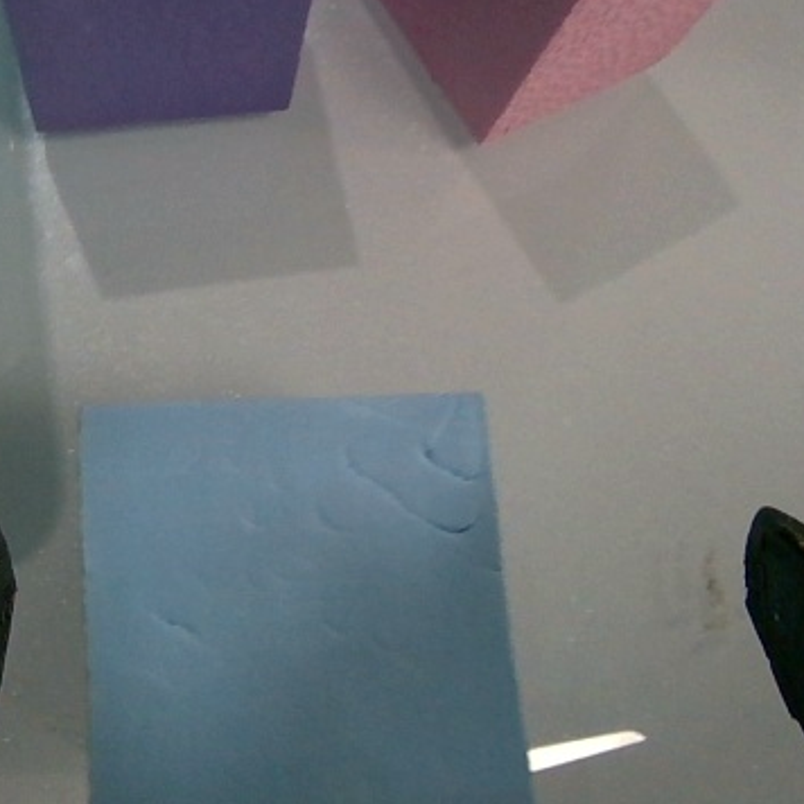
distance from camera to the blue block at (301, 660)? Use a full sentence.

Along the camera's viewing axis, the blue block at (301, 660) is 4.7in out.

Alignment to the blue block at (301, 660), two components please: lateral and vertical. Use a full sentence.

The gripper is lined up with the blue block at (301, 660) once it moves 0.2in left and 1.1in down.

